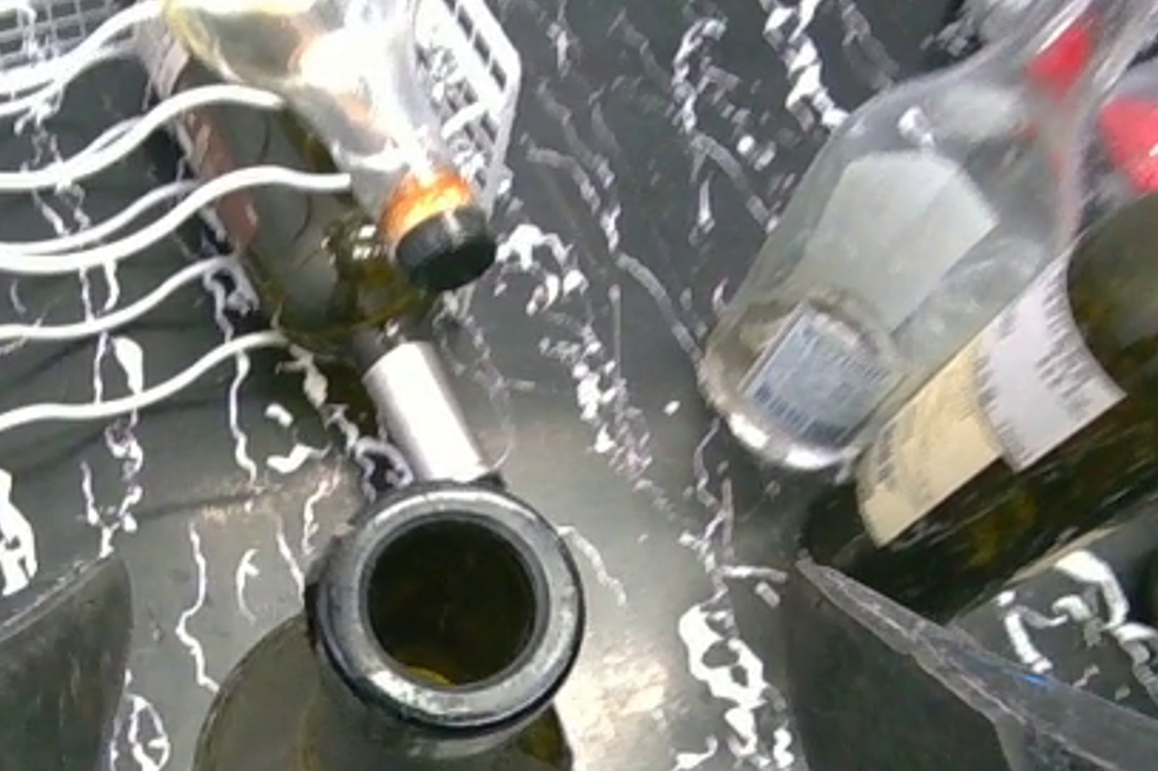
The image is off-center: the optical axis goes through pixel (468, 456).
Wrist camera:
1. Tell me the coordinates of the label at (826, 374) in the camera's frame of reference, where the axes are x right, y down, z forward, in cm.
[13.3, -3.0, 41.3]
